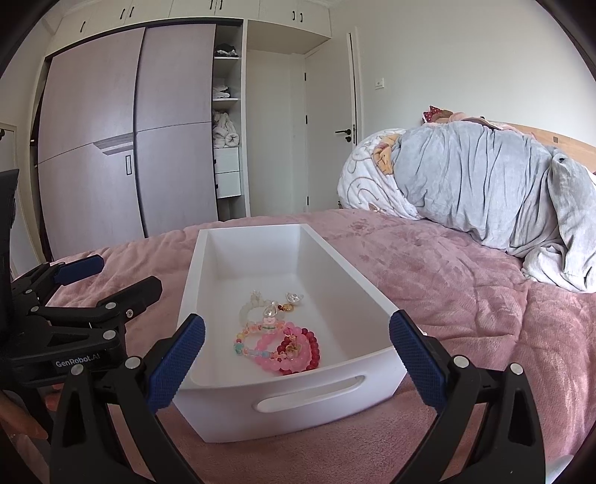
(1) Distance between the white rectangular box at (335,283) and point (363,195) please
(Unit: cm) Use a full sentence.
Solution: The actual distance between the white rectangular box at (335,283) and point (363,195) is close to 63.9 cm.
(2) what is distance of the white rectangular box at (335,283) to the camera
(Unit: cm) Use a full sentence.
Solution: The white rectangular box at (335,283) is at a depth of 27.5 cm.
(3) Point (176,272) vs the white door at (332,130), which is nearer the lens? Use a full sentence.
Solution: Between point (176,272) and the white door at (332,130), the lens is nearest to point (176,272).
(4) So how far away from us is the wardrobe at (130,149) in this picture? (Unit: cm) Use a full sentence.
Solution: The z-distance from the camera to the wardrobe at (130,149) is 117.5 cm.
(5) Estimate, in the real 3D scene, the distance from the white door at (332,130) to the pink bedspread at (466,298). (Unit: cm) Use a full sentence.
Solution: Measured point to point, the white door at (332,130) and the pink bedspread at (466,298) are 202.6 cm apart.
